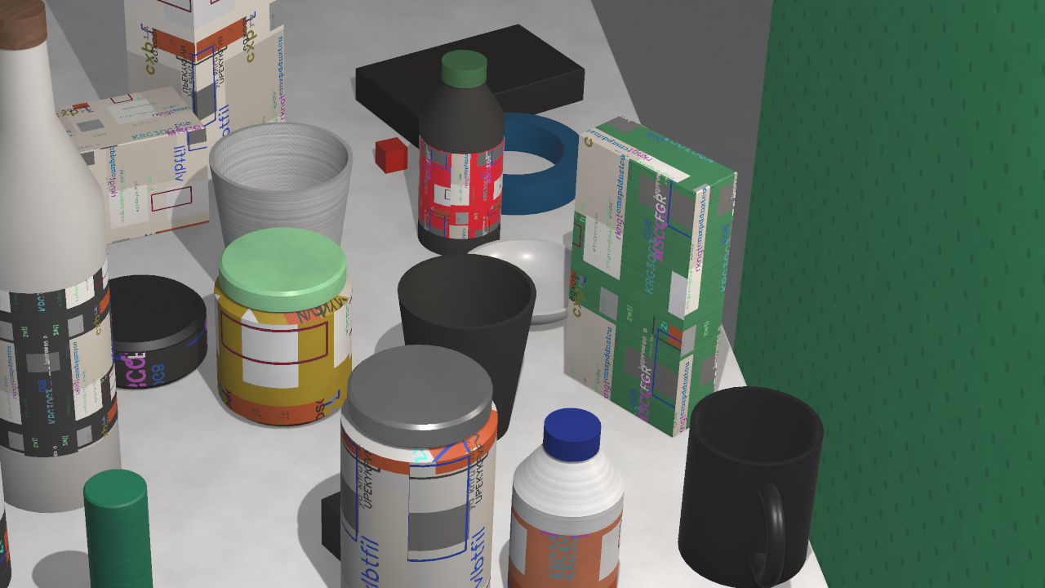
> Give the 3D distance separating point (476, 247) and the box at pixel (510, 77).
0.24 meters
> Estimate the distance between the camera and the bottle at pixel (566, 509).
1.18 meters
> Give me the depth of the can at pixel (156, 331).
1.40 meters
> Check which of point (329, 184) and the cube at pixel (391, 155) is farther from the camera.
The cube at pixel (391, 155)
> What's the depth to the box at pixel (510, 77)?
1.71 meters
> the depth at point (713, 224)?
1.32 meters
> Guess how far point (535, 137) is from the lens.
1.66 meters
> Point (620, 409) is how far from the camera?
1.41 meters
